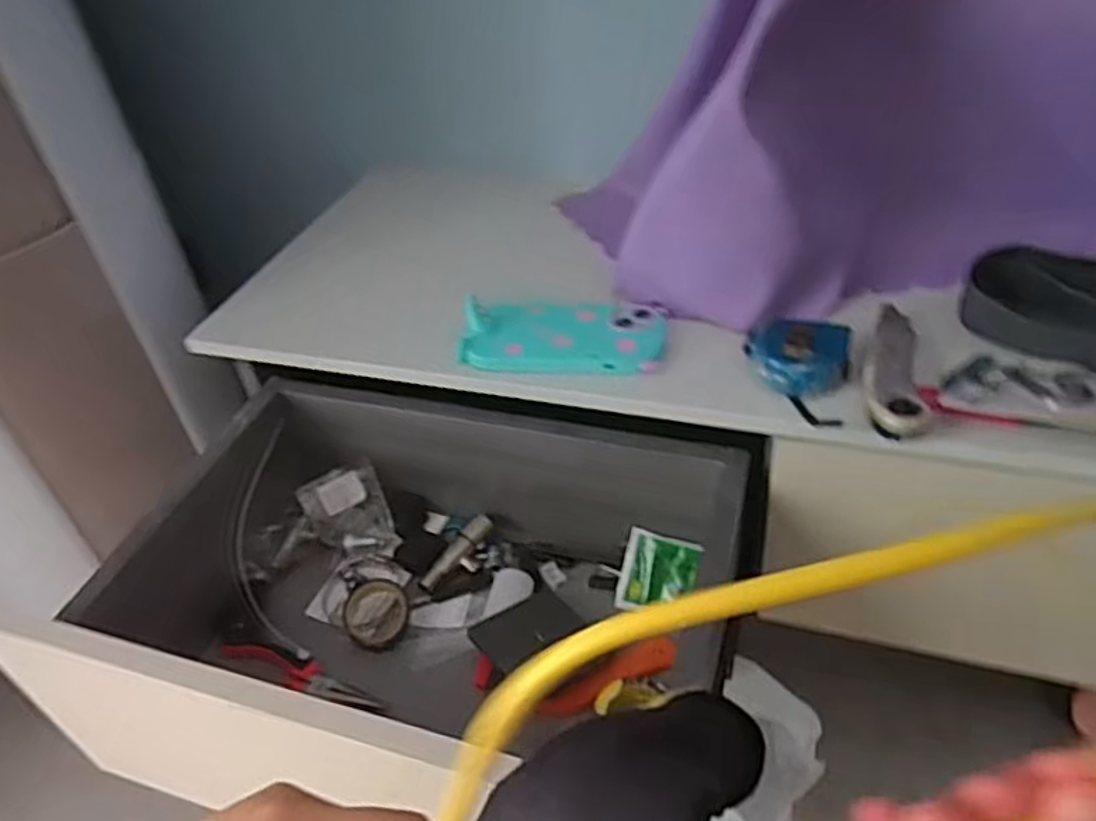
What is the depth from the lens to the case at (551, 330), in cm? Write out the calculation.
Edges: (464, 334), (667, 344)
Actual size across the line of sight: about 16.4 cm
Apparent size = sqrt((667 - 464)^2 + (344 - 334)^2) = 203 px
Focal length: about 820 px
Distance = focal length * actual size / apparent size = 820 * 16.4 / 203 = 66.2 cm
